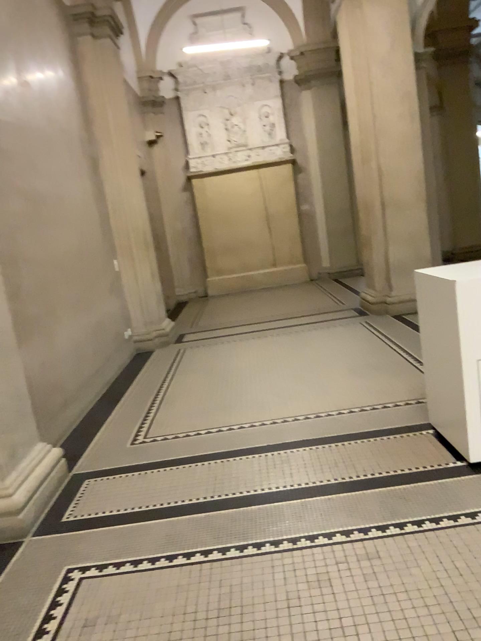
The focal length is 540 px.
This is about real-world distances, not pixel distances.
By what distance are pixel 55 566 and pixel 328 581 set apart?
1.27 metres

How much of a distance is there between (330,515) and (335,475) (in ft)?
1.55

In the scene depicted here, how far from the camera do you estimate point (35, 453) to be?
3180mm

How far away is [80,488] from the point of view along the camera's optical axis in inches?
127

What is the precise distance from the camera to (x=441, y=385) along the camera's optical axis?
9.91 feet

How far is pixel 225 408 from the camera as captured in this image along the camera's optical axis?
169 inches

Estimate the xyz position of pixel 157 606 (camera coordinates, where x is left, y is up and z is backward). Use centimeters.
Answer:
(33, -114, -212)

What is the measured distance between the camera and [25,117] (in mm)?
4312

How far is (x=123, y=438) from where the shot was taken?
3.97 metres

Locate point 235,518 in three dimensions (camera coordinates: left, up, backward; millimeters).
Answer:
(29, -982, -2643)

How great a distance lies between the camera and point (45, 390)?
4.03m

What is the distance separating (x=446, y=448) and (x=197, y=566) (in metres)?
1.54

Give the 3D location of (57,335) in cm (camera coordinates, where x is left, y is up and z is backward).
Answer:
(152, -14, -443)

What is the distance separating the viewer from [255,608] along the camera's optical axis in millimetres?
2037

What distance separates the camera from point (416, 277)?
119 inches

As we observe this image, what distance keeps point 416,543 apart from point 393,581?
0.24 meters

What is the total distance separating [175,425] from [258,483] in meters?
1.23

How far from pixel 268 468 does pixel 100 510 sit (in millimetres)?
973
